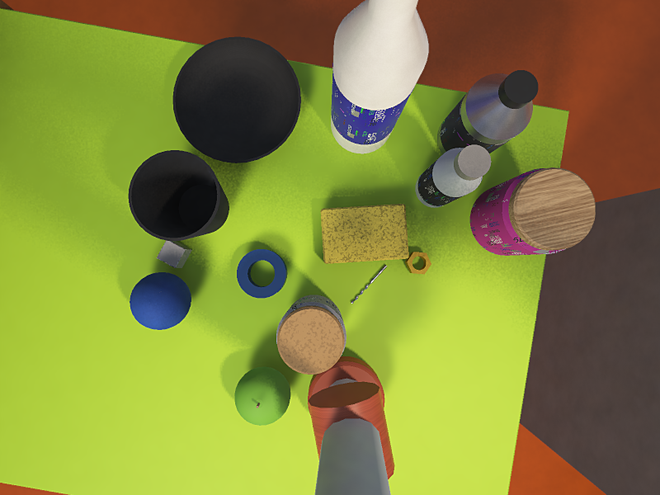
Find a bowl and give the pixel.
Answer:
[237,100]

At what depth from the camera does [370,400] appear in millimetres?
368

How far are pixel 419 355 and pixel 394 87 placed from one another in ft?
1.053

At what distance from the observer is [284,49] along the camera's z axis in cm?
147.4

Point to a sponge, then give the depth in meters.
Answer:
(364, 233), 0.496 meters

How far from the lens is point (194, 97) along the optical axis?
0.512 metres

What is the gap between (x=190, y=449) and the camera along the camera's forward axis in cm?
51.0

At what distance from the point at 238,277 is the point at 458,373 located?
28.8 centimetres

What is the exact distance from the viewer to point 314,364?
1.300ft

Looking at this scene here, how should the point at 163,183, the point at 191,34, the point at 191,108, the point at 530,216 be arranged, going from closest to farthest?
the point at 530,216, the point at 163,183, the point at 191,108, the point at 191,34

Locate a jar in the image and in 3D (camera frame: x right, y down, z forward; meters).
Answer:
(311, 335), at (-0.017, 0.082, 0.397)

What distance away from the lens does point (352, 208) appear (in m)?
0.497

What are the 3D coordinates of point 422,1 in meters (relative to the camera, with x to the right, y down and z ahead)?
(0.323, -0.858, 1.485)

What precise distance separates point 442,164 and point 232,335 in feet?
1.022

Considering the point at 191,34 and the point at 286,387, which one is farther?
the point at 191,34

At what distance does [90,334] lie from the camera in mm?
514

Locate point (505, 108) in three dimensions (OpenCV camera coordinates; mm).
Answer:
(160, -127, 390)

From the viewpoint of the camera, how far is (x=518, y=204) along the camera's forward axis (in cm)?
40.4

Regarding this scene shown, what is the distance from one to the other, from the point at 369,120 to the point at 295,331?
8.25 inches

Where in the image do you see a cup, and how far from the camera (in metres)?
[177,196], 0.509 metres

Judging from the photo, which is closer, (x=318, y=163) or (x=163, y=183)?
(x=163, y=183)
